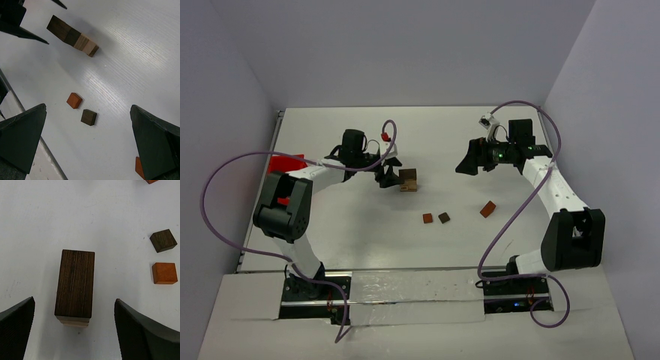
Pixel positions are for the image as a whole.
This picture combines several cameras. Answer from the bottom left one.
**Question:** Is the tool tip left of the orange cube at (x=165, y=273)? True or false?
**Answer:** True.

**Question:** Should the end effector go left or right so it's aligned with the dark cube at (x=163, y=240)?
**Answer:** Right, as far as I can tell.

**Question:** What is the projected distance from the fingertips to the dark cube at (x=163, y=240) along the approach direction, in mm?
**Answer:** Something like 141 mm.

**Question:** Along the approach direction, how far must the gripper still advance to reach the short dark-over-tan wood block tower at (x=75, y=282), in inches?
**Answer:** Around 0.4 in forward.

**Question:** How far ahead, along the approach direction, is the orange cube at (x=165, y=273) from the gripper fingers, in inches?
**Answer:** Around 3.5 in to go.

